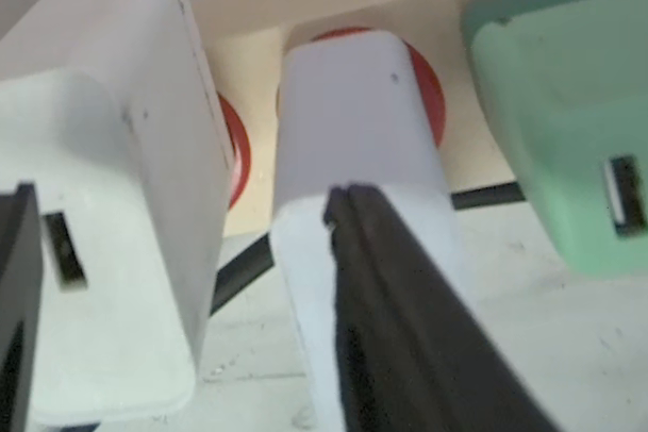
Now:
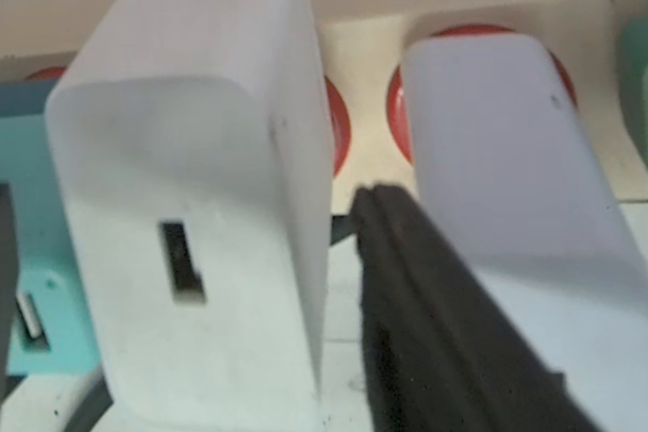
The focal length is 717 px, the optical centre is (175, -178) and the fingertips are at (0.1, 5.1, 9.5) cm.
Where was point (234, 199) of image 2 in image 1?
[100, 182]
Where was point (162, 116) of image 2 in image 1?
[31, 113]
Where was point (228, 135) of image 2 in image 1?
[89, 123]
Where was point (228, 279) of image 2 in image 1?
[103, 260]
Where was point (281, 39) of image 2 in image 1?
[147, 45]
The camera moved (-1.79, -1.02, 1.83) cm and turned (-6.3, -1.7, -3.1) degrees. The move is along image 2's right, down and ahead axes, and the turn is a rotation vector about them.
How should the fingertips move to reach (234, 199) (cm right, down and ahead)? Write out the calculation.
Match in image 1: (100, 182)
Lens distortion: small
Corrected for the turn = (100, 182) rotated by (6.3, 1.7, 3.1) degrees = (108, 84)
Parallax in x = 108 − 234 = -126 px
Pixels from centre = 108 − 175 = -67 px
Depth = (focal length × move right − pixels from centre × move ahead) / parallax = (717 × (-1.79) − (-67) × 1.83) / (-126) = (-1283.43 − (-122.61)) / (-126) = -1160.82 / (-126) = 9.2 cm
Right of the camera ≈ 0.8 cm
Down from the camera ≈ 4.5 cm
From the fingertips = (right, down, depth) − fingertips = (0.8, 4.5, 9.2) − (0.1, 5.1, 9.5) = (0.7, -0.6, -0.3) cm
Would the fingertips close on that exact spot? yes
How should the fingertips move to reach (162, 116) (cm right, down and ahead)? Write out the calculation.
Match in image 1: (31, 113)
Lens distortion: small
Corrected for the turn = (31, 113) rotated by (6.3, 1.7, 3.1) degrees = (45, 16)
Parallax in x = 45 − 162 = -117 px
Pixels from centre = 45 − 175 = -130 px
Depth = (focal length × move right − pixels from centre × move ahead) / parallax = (717 × (-1.79) − (-130) × 1.83) / (-117) = (-1283.43 − (-237.9)) / (-117) = -1045.53 / (-117) = 8.9 cm
Right of the camera ≈ -0.2 cm
Down from the camera ≈ 3.4 cm
From the fingertips = (right, down, depth) − fingertips = (-0.2, 3.4, 8.9) − (0.1, 5.1, 9.5) = (-0.3, -1.7, -0.6) cm
Would the fingertips close on that exact spot? maybe
